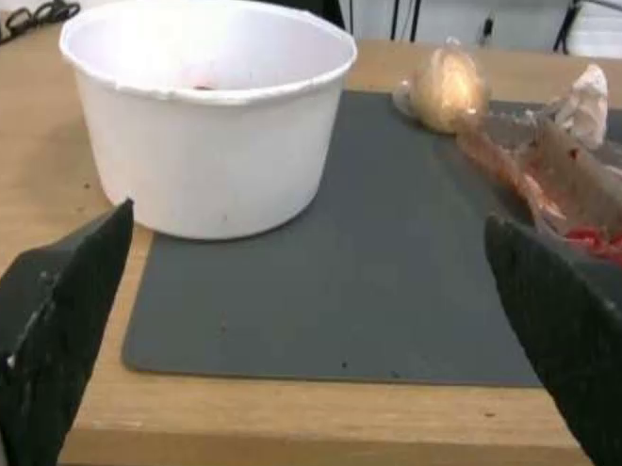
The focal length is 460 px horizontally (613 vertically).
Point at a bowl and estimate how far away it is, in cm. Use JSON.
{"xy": [206, 105], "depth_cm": 27.8}
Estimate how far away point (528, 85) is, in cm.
68.3
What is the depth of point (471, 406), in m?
0.257
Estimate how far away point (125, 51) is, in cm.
42.5
